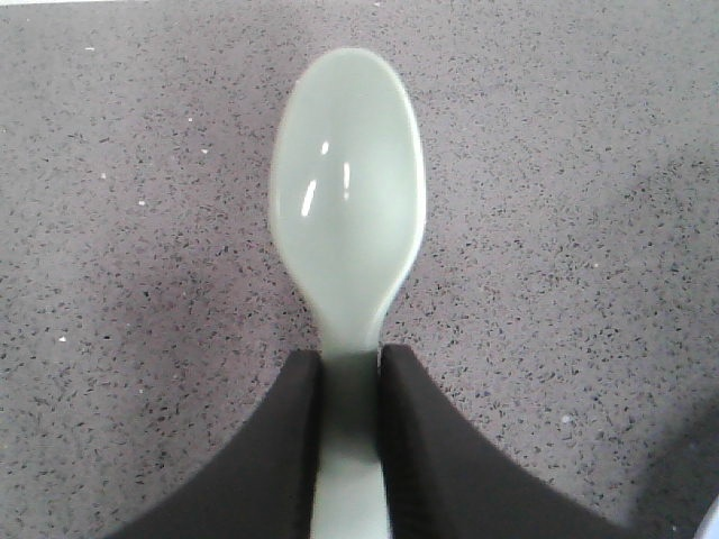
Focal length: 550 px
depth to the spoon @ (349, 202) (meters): 0.121
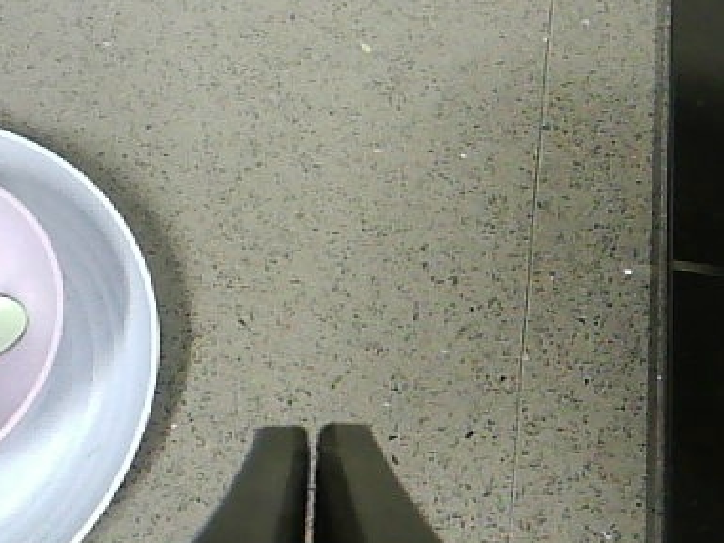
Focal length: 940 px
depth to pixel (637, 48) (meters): 0.488
